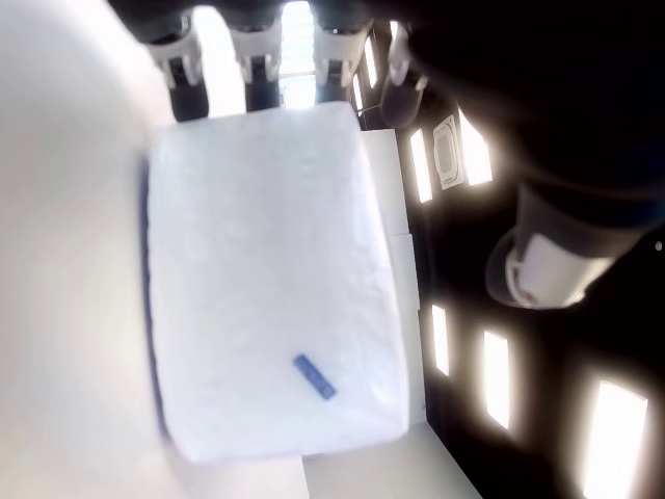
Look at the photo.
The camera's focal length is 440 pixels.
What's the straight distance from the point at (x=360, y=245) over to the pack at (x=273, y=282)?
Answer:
2.4 cm
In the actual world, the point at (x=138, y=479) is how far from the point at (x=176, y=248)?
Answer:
~6.3 cm
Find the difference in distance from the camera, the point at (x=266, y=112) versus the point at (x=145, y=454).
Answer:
by 2.9 cm
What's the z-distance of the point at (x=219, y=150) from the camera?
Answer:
Roughly 11.8 cm.
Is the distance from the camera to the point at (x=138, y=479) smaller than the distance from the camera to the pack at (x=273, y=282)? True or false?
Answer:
true
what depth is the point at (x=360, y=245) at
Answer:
Estimated at 11.4 cm.
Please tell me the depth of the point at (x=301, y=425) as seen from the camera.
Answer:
I'd say 10.5 cm.
